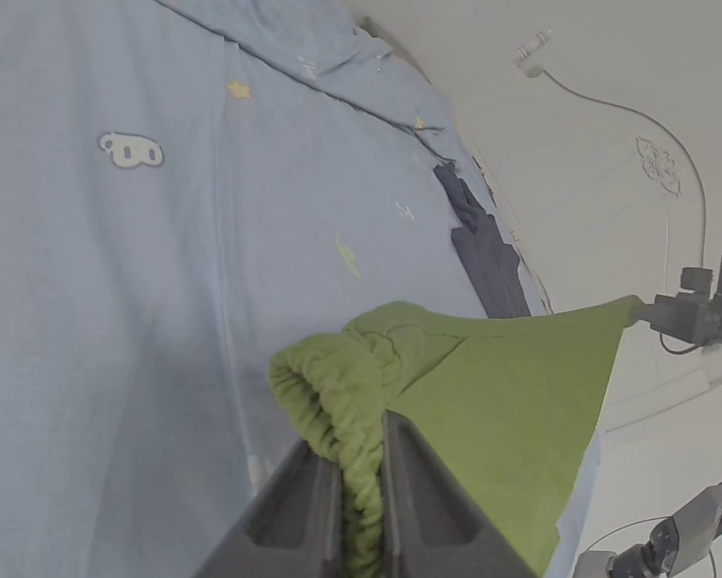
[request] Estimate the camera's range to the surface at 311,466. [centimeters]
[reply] Roughly 7.2 centimeters.
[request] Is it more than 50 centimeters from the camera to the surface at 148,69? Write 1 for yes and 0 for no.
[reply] 0
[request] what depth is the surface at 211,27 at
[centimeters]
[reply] It's 34.5 centimeters away.
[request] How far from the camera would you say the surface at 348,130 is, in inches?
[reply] The depth is 20.0 inches.
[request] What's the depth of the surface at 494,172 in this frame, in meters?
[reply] The depth is 1.178 meters.
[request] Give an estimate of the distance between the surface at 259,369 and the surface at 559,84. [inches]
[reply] ~54.2 inches
